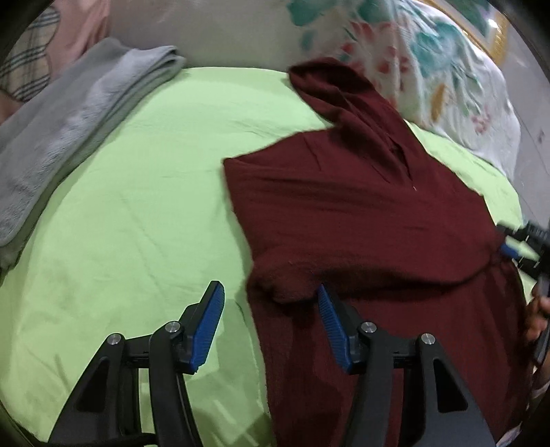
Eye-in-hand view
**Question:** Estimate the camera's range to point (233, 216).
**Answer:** 17.7 cm

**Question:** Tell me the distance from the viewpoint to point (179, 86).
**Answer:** 28.0 cm

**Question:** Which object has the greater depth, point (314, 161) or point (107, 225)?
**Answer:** Point (314, 161)

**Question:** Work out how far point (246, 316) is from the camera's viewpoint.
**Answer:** 13.4 cm

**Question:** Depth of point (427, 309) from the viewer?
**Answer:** 14.2 cm

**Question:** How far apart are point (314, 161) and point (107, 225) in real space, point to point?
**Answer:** 21.7 cm

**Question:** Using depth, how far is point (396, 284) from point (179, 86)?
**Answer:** 41.3 cm

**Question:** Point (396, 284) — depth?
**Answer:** 15.0 cm

